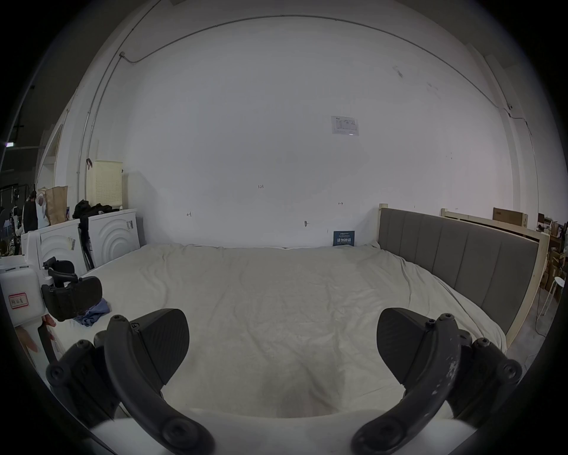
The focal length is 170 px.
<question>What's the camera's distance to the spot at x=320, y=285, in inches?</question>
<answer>Around 26.5 inches.</answer>
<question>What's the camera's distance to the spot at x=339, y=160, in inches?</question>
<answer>Around 46.5 inches.</answer>
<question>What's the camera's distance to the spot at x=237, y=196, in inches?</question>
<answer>Around 49.3 inches.</answer>
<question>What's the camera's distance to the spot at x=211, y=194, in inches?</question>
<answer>Around 49.4 inches.</answer>
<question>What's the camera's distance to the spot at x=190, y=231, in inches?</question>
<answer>Around 51.6 inches.</answer>
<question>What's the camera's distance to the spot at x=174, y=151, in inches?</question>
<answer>Around 47.0 inches.</answer>
